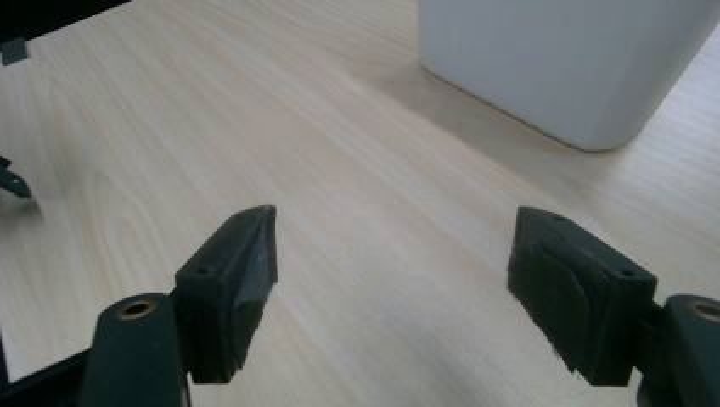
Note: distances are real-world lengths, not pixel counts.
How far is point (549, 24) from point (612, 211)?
9.5cm

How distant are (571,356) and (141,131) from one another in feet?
0.90

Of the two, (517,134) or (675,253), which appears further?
(517,134)

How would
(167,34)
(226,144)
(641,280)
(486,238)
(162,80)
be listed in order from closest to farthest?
(641,280)
(486,238)
(226,144)
(162,80)
(167,34)

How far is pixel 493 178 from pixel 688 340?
0.15 m

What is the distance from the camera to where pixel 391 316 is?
162mm

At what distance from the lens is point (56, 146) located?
0.831 feet

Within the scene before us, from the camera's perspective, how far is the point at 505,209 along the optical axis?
7.41 inches

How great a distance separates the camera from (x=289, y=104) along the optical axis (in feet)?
0.84

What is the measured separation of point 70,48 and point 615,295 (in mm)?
441

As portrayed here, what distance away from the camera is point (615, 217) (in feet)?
0.59

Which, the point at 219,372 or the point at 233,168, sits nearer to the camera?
the point at 219,372

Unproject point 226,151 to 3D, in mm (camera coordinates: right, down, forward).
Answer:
(-84, -32, 233)

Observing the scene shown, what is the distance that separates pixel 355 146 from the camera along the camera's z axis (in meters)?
0.22

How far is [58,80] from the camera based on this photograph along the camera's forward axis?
303mm

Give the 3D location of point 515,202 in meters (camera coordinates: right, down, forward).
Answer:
(0.080, 0.000, 0.190)

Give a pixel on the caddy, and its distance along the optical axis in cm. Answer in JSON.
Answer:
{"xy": [562, 63], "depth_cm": 17.6}

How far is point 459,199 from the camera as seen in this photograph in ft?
0.64
